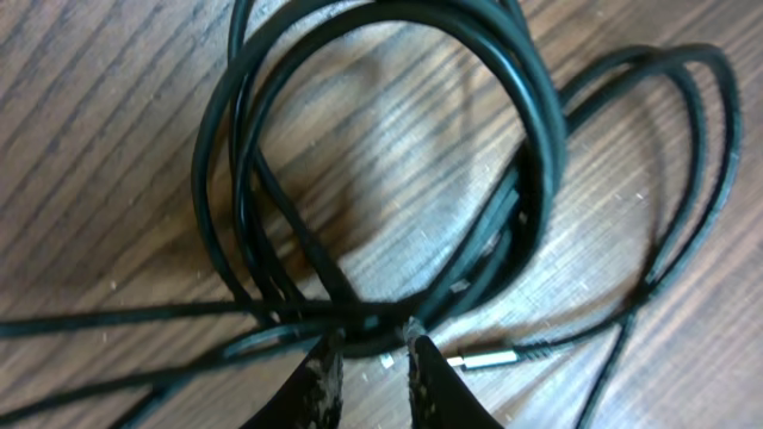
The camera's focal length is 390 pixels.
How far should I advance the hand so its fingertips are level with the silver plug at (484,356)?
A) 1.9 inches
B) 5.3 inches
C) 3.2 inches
A
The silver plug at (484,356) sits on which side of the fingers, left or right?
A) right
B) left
A
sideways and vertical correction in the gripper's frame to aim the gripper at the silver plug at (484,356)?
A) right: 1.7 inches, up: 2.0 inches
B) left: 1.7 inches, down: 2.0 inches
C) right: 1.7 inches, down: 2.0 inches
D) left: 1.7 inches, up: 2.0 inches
C
